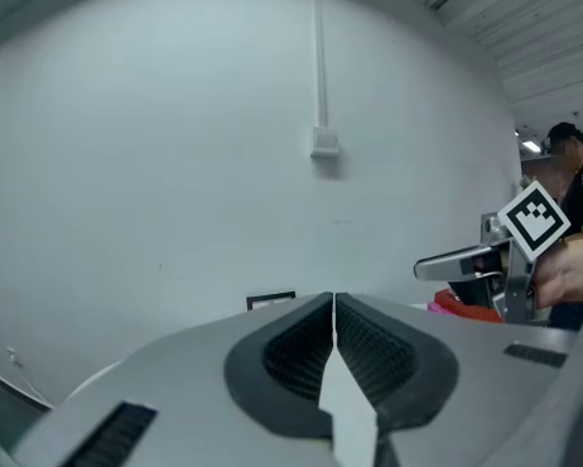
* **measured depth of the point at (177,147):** 50.5 cm.
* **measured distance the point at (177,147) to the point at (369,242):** 70.9 cm.
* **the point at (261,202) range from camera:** 57.5 cm.
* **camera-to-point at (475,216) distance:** 78.3 cm.
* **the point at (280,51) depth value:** 49.8 cm.
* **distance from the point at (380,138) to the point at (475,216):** 78.5 cm.
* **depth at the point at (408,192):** 66.7 cm.
